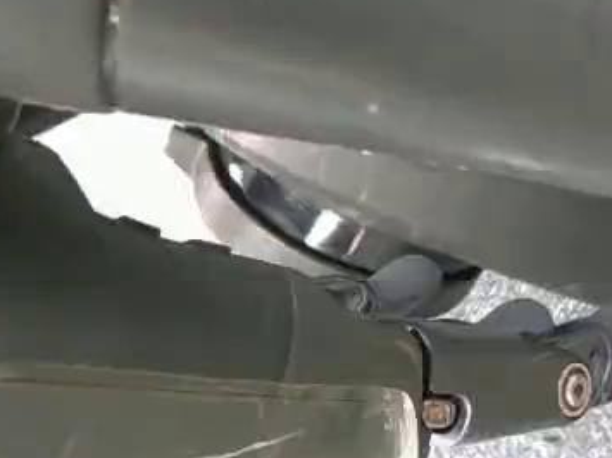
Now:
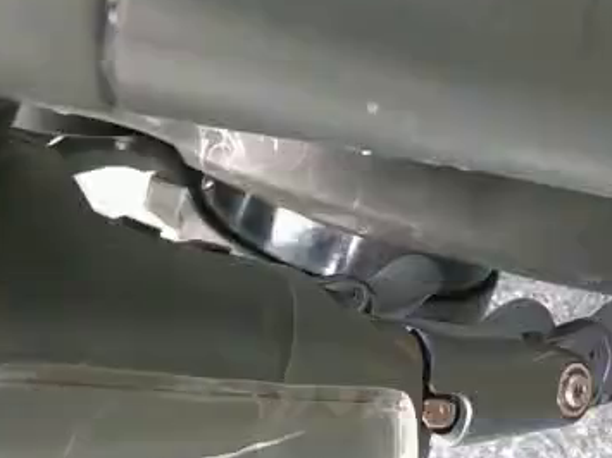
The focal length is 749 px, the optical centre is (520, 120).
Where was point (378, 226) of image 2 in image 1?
[381, 221]
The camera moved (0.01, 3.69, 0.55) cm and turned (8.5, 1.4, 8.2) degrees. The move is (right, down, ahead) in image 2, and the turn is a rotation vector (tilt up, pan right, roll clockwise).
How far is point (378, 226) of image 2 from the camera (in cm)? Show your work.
Same point in image 1: (381, 221)
Lens distortion: small
Corrected for the turn = (381, 221) rotated by (-8.5, -1.4, -8.2) degrees = (382, 359)
Parallax in y = 359 − 226 = 133 px
Pixels from centre = 359 − 120 = 239 px
Depth = (focal length × move down − pixels from centre × move ahead) / parallax = (749 × 3.69 − 239 × 0.55) / 133 = (2763.81 − 131.45) / 133 = 2632.36 / 133 = 19.8 cm
